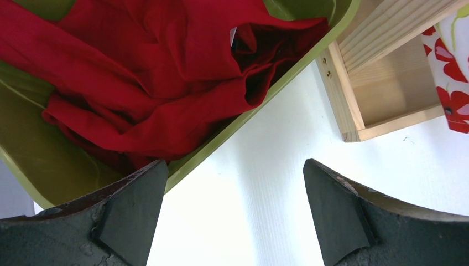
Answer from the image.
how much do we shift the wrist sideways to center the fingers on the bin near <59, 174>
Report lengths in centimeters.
My estimate is 18.1 cm left.
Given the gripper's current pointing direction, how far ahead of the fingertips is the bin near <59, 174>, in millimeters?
Still 44 mm.
